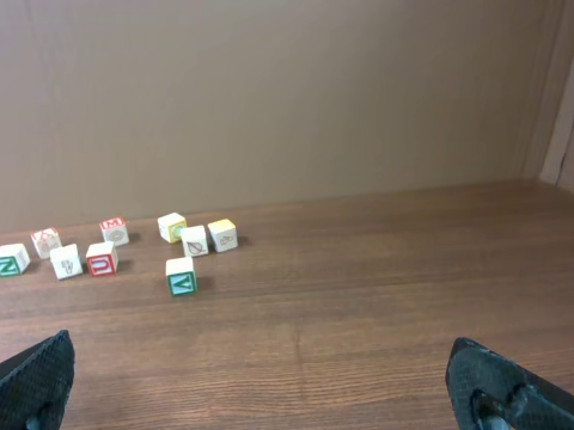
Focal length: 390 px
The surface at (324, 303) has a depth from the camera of 0.406 m.
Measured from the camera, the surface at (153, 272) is 0.469 m away.
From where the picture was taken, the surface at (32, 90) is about 0.513 m away.
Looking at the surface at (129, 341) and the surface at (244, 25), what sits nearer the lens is the surface at (129, 341).
